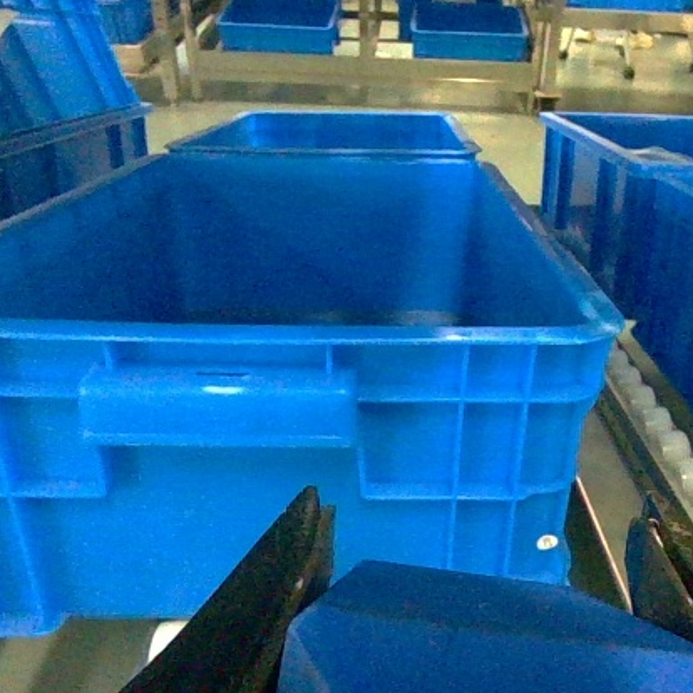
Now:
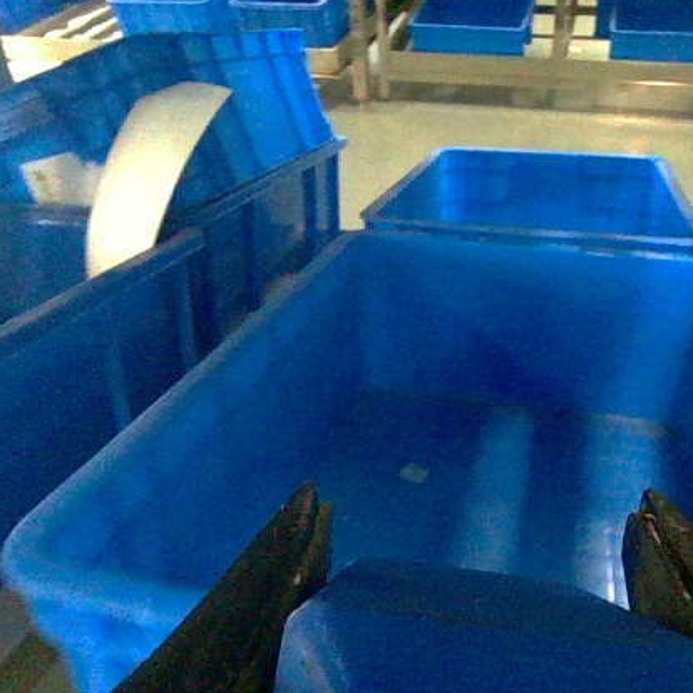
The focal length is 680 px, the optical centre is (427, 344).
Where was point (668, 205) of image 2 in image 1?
[452, 141]
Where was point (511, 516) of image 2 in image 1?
hidden
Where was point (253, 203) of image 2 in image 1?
[54, 148]
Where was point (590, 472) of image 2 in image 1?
hidden
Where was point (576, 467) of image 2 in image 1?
hidden
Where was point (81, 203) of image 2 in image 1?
out of view
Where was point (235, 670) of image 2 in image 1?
on the gripper
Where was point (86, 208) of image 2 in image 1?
out of view
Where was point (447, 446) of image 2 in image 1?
hidden
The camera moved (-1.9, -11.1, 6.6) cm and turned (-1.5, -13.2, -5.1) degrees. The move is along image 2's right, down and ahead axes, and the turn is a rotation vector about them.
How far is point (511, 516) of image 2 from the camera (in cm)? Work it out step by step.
In image 1: hidden, so can't triangulate
Depth ≈ 50.8 cm
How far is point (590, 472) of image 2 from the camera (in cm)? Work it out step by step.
In image 1: hidden, so can't triangulate
Depth ≈ 54.5 cm
